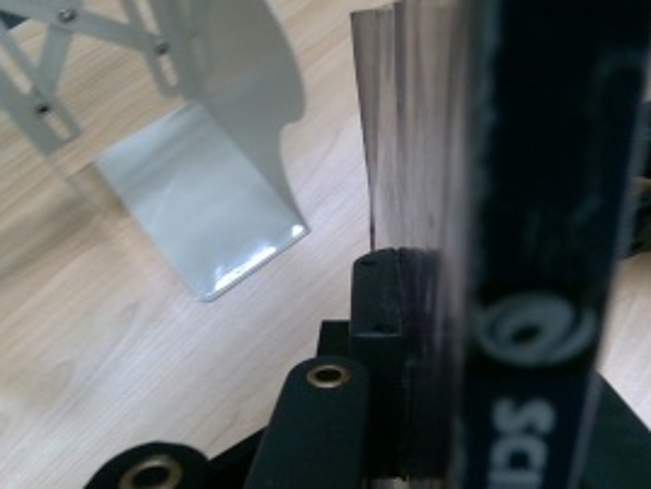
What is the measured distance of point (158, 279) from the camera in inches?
13.41

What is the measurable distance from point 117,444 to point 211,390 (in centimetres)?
5.8

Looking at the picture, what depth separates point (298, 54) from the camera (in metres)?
0.41

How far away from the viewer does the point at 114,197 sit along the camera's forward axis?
1.195 ft

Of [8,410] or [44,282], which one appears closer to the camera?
[8,410]

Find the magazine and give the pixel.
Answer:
(545, 190)

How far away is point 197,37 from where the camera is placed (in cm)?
31.0

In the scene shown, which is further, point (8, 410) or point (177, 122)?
point (177, 122)

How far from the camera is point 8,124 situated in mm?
386

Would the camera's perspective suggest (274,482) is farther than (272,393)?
No

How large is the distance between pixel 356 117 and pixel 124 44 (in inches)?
6.30

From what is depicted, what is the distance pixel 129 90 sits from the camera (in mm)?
399

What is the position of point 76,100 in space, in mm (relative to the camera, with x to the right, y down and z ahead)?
(-179, -104, 395)

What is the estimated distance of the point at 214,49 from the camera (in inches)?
11.69

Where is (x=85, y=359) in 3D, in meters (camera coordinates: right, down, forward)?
(-0.142, 0.069, 0.321)

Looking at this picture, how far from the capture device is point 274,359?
0.32m

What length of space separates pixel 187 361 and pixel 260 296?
58mm

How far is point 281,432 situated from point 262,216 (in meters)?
0.30
